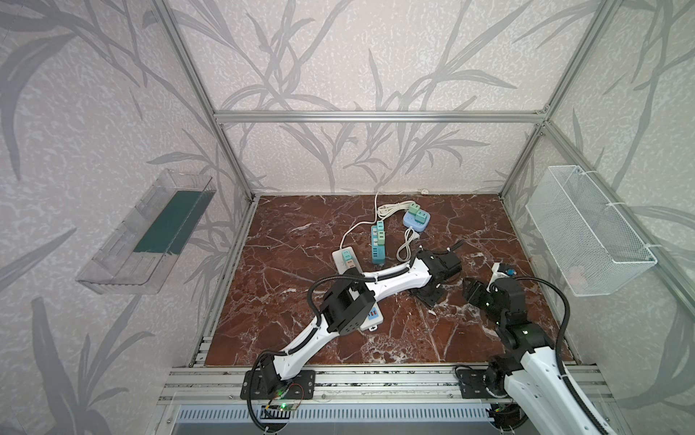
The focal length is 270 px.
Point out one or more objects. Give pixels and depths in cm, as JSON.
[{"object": "teal green usb adapter", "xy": [420, 216], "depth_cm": 107.5}, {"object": "white bundled strip cable", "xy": [383, 210], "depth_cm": 115.4}]
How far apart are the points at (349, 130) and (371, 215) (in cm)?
36.6
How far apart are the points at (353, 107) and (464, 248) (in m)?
0.691
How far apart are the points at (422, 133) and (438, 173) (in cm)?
23.2
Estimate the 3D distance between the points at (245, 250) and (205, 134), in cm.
45.2
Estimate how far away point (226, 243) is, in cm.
110.9
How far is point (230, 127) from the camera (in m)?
1.021
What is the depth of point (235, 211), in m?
1.189
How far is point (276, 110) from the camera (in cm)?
97.2
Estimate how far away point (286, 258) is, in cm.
103.4
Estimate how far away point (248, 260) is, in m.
1.030
